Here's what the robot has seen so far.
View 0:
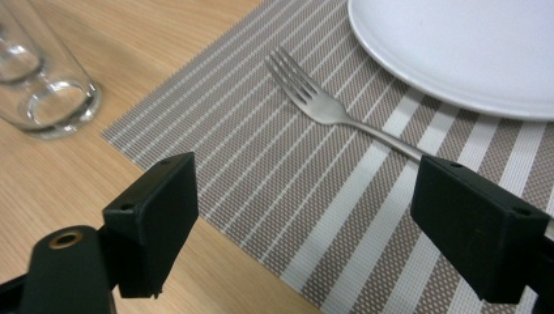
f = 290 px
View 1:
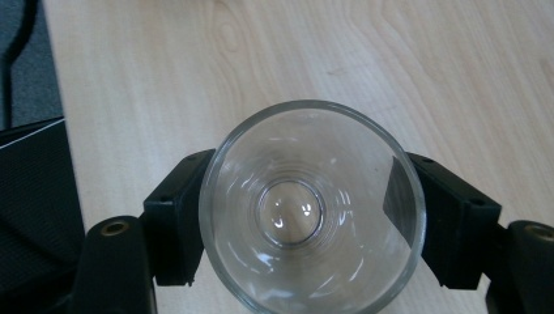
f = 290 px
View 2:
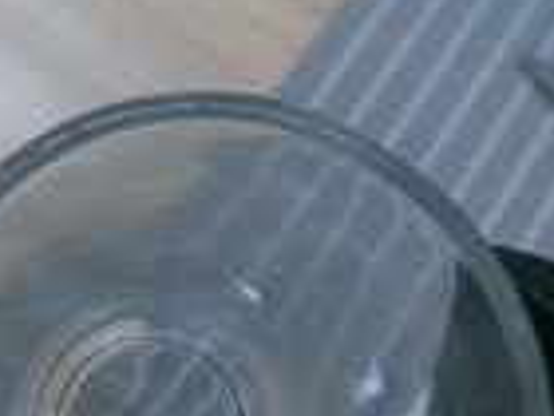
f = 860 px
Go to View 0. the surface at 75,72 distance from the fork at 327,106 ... 165 mm.
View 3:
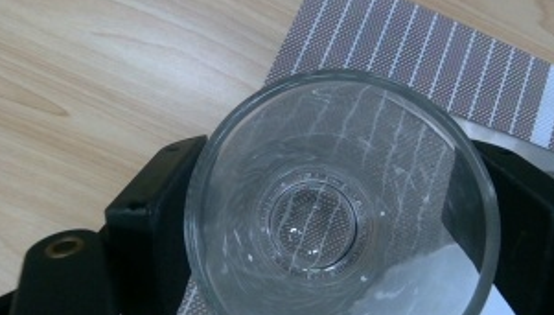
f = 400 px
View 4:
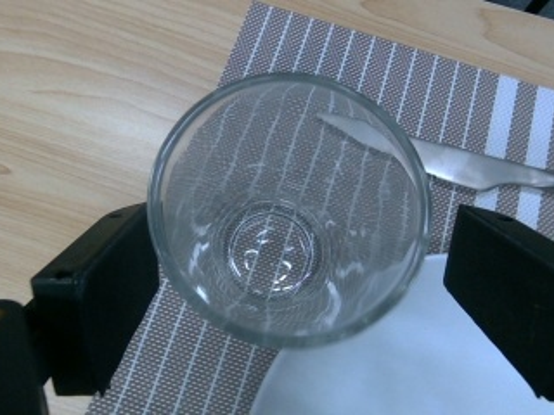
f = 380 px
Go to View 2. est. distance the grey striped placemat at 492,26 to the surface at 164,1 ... 106 mm.
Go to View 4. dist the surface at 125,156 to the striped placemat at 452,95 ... 184 mm.
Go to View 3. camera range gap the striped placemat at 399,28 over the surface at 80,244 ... 160 mm.
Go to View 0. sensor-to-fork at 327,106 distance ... 185 mm.
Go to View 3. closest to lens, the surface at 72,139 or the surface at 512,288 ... The surface at 512,288.
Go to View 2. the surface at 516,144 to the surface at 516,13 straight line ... 45 mm.
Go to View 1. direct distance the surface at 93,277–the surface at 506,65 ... 283 mm.
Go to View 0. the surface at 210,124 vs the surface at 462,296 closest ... The surface at 462,296.
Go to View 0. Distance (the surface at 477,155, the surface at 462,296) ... 80 mm.
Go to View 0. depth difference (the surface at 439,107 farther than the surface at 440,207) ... 97 mm.
